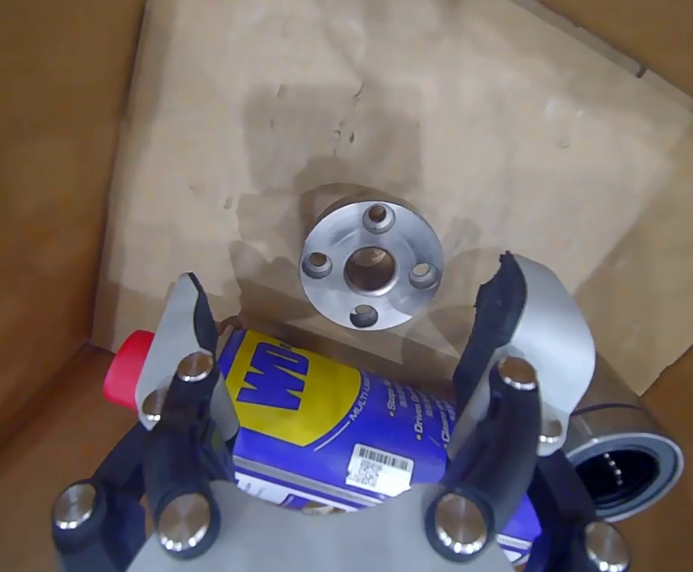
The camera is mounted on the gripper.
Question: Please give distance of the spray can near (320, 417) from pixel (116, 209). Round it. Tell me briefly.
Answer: Estimated: 13cm.

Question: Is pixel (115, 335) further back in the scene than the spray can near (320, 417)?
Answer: Yes.

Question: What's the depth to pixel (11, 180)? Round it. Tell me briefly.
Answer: Somewhere near 10cm.

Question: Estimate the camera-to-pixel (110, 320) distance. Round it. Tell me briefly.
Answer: Around 18cm.

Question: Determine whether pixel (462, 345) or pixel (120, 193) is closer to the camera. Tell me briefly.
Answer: I'd say pixel (120, 193).

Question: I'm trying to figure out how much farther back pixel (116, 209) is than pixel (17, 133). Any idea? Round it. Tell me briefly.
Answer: 6cm.

